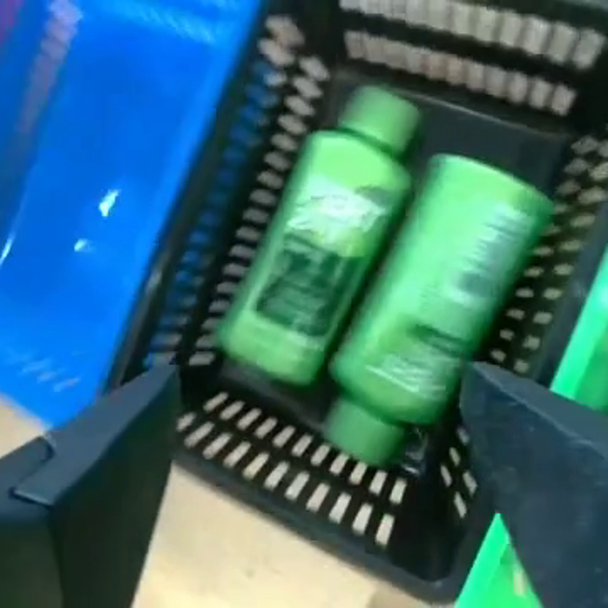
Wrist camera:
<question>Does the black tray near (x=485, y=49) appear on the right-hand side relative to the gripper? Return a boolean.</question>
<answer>True</answer>
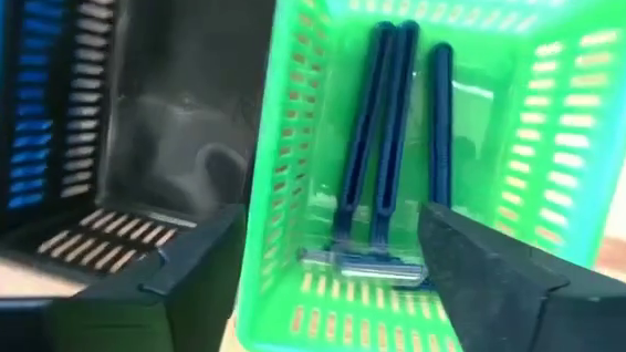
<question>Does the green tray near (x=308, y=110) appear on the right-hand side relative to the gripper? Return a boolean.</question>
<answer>False</answer>
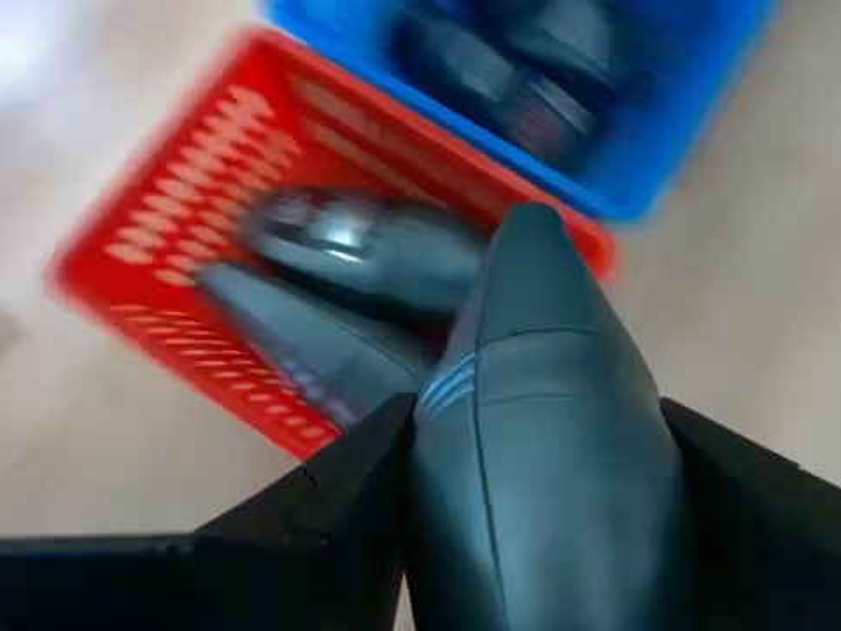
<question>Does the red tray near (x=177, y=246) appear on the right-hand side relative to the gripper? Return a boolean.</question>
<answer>False</answer>
